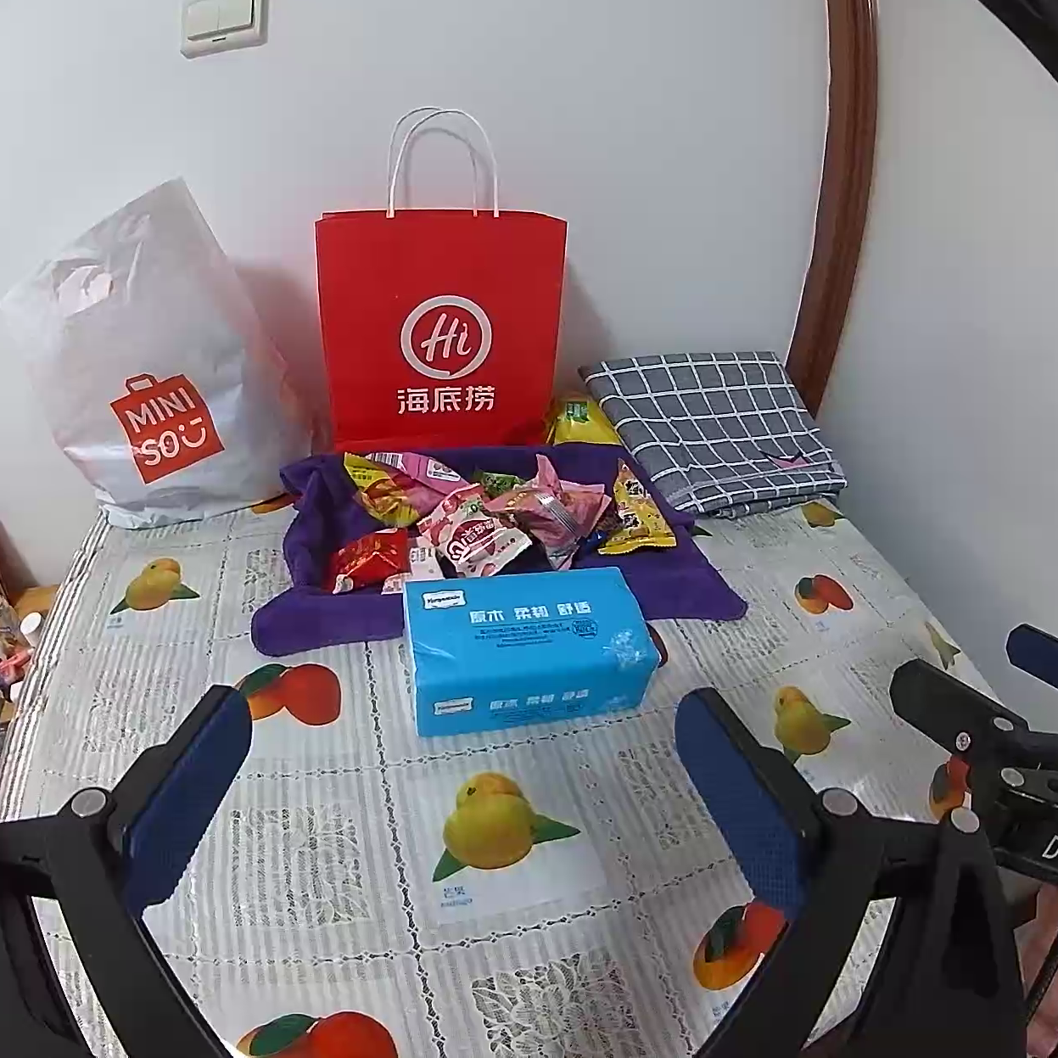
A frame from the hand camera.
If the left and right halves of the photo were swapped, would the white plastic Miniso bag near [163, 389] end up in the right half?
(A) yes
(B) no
A
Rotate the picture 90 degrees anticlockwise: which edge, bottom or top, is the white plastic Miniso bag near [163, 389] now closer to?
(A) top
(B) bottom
B
